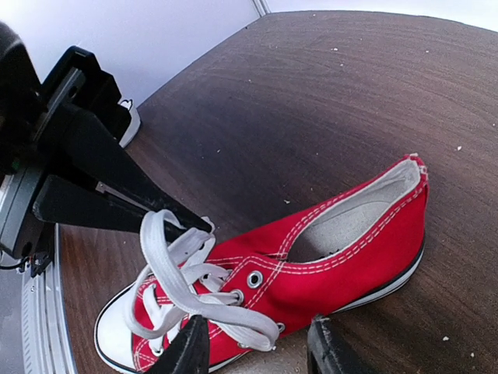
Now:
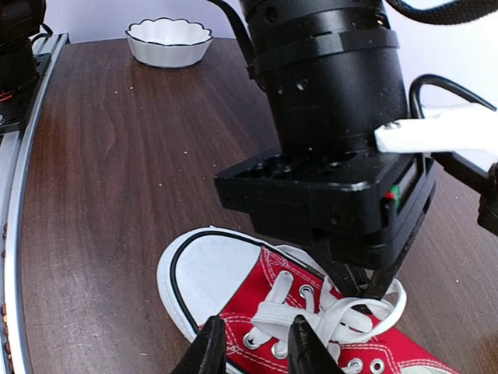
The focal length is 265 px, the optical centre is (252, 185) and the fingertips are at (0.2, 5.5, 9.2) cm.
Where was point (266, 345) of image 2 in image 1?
[164, 344]
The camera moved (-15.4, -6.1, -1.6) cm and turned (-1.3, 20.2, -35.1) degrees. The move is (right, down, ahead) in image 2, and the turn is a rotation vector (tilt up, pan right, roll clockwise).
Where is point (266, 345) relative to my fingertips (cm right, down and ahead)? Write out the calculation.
In image 1: (164, 344)
Lens distortion: too large to triangulate
Depth by eye ≈ 12.3 cm
Right of the camera ≈ 0.7 cm
Down from the camera ≈ 8.5 cm
Offset = (right, down, depth) − fingertips = (0.7, 8.5, 12.3) − (0.2, 5.5, 9.2) = (0.5, 3.0, 3.1) cm
Between the fingers? no
